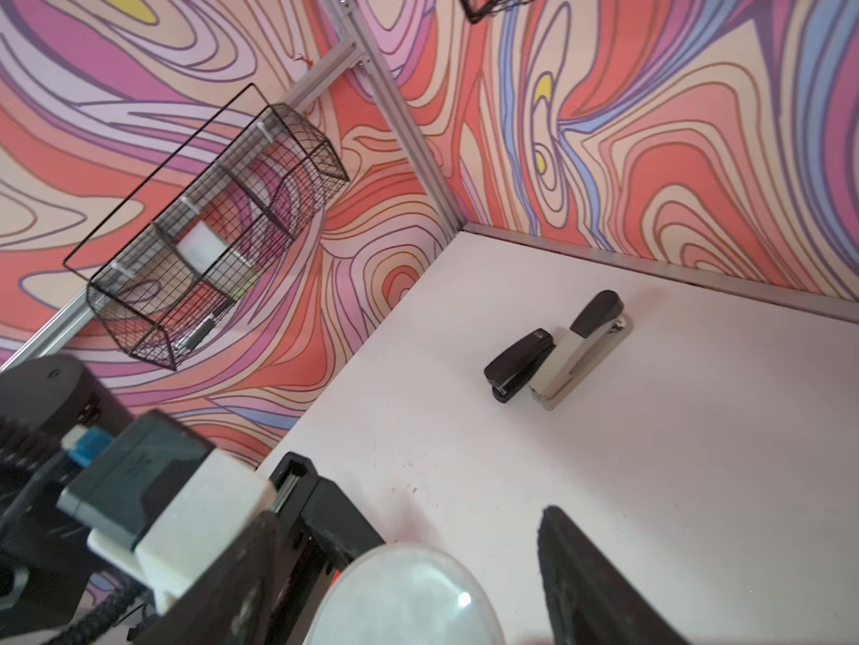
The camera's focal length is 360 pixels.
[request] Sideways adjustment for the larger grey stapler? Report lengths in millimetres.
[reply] Approximately 225 mm right.
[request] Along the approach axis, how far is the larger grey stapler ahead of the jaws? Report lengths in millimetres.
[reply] 328 mm from the fingertips.
